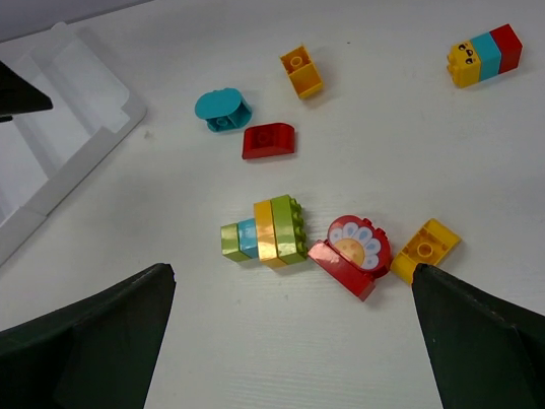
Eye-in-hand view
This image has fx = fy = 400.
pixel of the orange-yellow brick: [301, 71]
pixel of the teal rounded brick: [221, 109]
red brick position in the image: [268, 139]
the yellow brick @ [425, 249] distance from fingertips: 24.1 cm.
